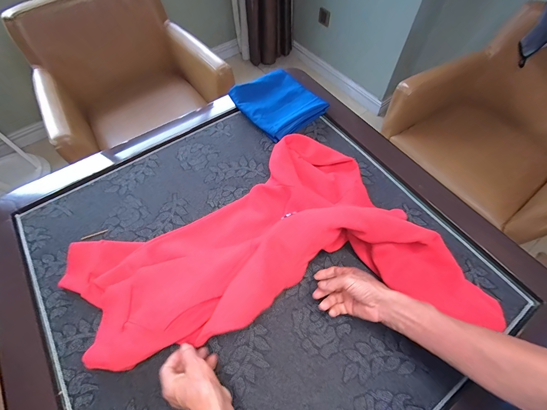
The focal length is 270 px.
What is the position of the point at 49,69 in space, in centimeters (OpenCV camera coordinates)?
(-84.4, -51.2, 102.4)

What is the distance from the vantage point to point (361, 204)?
0.589 meters

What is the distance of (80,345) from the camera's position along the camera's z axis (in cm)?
49.0

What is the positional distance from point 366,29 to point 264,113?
1.176 meters

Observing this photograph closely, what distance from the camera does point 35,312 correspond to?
51.0 centimetres

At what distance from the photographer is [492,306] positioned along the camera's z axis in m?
0.464

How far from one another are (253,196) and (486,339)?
456 millimetres

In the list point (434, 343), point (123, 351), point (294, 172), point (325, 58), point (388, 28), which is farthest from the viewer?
point (325, 58)

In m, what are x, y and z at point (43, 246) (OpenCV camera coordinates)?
(-0.488, 0.087, 0.577)

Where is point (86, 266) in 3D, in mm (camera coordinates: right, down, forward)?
(-364, 120, 528)

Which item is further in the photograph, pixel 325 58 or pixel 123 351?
pixel 325 58

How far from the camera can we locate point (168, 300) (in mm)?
480

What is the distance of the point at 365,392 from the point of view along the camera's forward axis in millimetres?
447

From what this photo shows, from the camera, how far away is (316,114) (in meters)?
0.736

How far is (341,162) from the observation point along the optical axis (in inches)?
25.38

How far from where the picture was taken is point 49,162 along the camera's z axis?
153.9 cm

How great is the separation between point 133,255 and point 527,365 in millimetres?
621

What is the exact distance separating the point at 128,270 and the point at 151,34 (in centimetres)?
105.2

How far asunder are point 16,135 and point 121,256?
63.67 inches

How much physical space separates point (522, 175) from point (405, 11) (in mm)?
909

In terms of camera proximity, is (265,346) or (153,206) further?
(153,206)

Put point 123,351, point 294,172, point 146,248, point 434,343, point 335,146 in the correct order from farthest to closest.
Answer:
point 335,146 > point 294,172 > point 146,248 > point 123,351 > point 434,343
